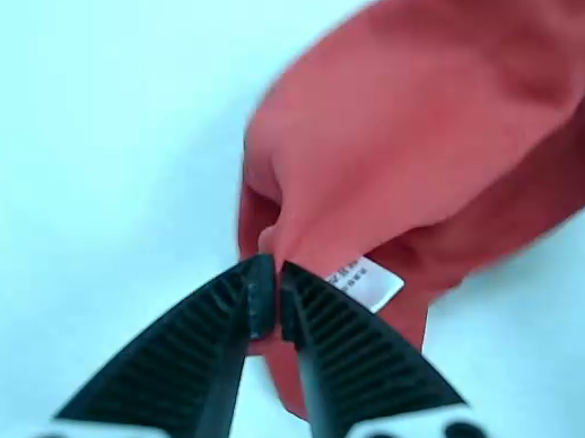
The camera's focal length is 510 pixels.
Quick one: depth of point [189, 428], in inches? About 3.2 in.
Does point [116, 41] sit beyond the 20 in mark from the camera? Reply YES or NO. NO.
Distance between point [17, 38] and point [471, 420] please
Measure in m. About 0.319 m.
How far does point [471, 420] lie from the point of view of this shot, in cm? About 7.8 cm.
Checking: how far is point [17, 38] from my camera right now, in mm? About 298 mm.
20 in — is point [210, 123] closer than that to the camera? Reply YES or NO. YES.
